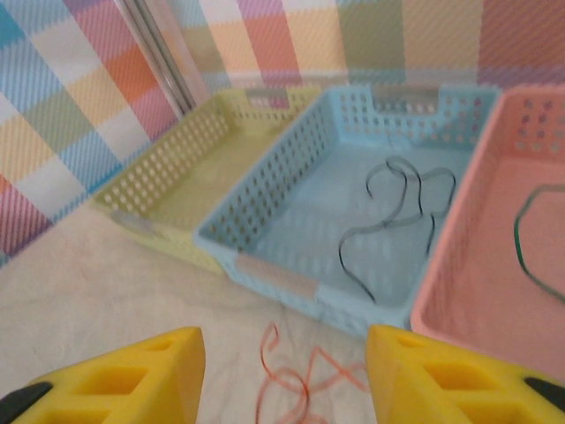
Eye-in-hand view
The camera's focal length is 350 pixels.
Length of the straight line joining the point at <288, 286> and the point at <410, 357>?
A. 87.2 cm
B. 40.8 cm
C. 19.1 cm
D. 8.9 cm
C. 19.1 cm
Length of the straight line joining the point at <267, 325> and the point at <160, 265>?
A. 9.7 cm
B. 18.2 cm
B. 18.2 cm
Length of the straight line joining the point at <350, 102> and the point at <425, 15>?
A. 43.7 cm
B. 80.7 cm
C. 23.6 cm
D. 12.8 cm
D. 12.8 cm
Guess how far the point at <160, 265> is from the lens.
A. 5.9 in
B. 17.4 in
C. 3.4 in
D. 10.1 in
B. 17.4 in
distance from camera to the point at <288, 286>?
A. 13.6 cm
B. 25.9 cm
B. 25.9 cm
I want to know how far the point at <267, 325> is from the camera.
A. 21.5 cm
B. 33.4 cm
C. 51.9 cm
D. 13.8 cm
B. 33.4 cm
